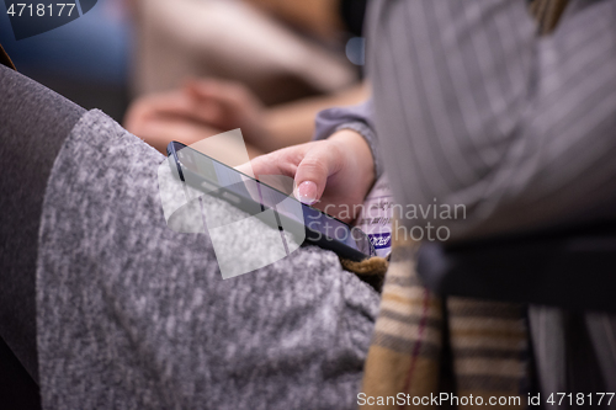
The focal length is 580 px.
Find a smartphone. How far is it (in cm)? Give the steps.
Pixel: (267, 198)
Edge pixels: (166, 152), (373, 255)
Apparent size = √((373 - 166)² + (255 - 152)²) = 231 px
True size ≈ 13.5 cm
Distance from the camera = focal length · true size / apparent size = 580 · 13.5 / 231 = 33.9 cm
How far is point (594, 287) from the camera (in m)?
0.248
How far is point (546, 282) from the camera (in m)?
0.250
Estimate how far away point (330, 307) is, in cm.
31.7
